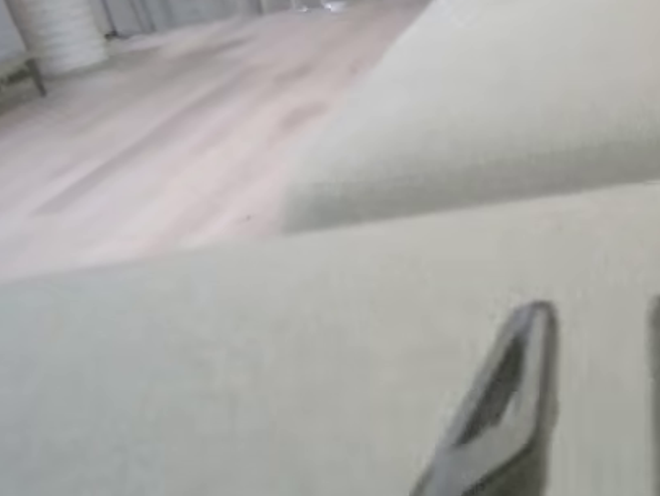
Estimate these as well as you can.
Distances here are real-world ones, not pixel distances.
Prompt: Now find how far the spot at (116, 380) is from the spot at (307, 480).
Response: Roughly 129 mm

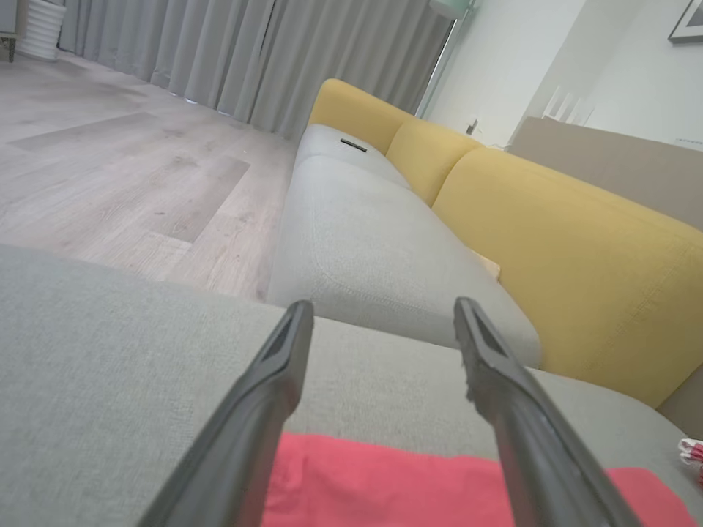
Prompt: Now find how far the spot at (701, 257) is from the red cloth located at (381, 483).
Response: Roughly 766 mm

